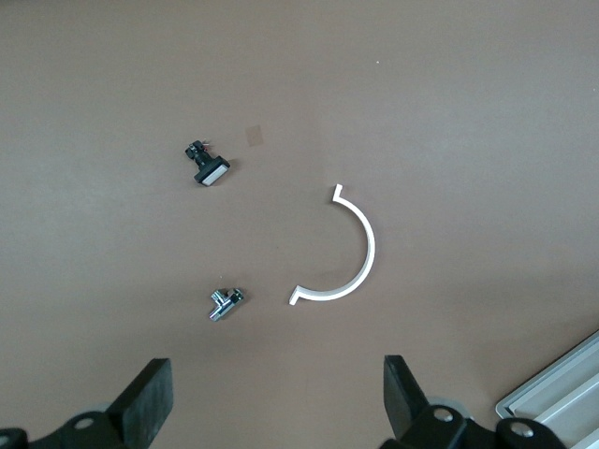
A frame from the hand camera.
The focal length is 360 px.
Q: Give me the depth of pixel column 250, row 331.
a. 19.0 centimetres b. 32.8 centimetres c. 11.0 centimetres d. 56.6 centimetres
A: d. 56.6 centimetres
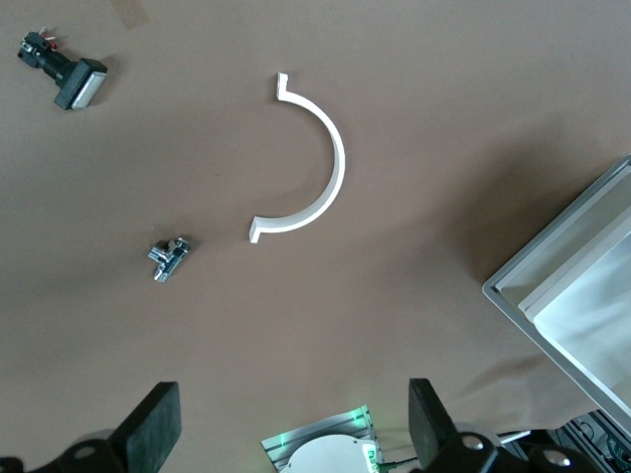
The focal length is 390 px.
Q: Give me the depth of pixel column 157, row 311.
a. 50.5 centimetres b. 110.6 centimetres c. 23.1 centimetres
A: a. 50.5 centimetres
